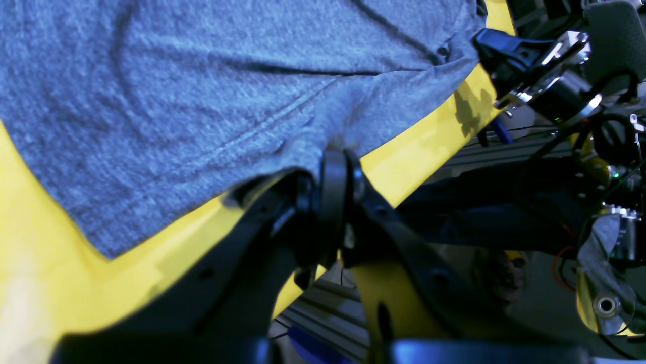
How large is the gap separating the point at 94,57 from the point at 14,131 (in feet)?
0.191

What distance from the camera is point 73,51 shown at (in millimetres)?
158

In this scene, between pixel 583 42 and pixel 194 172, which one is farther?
pixel 583 42

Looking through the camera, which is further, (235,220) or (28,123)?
(235,220)

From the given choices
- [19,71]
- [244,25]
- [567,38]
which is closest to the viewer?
[19,71]

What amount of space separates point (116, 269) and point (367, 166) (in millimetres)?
224

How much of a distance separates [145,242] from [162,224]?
0.015m

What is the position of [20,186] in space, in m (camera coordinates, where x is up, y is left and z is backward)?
(-0.001, 0.165, -0.144)

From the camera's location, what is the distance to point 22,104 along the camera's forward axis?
0.145 metres

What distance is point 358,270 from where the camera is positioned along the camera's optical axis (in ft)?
0.322

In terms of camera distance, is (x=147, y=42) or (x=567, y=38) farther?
(x=567, y=38)

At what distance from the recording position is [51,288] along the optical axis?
0.490ft

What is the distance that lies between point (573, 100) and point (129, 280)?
0.464 metres

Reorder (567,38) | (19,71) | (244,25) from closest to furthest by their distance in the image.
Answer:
(19,71)
(244,25)
(567,38)

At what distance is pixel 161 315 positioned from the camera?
0.168 ft

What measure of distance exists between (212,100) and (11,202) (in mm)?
125

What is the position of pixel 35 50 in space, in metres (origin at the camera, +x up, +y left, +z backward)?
(0.075, 0.163, -0.148)

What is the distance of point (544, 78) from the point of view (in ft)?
1.043

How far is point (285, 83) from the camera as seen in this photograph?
0.780ft

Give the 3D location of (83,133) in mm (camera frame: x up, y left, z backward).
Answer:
(30, 143, -158)

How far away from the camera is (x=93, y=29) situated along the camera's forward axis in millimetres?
164

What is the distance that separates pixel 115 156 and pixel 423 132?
321 millimetres

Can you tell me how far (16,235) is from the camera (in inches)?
5.60
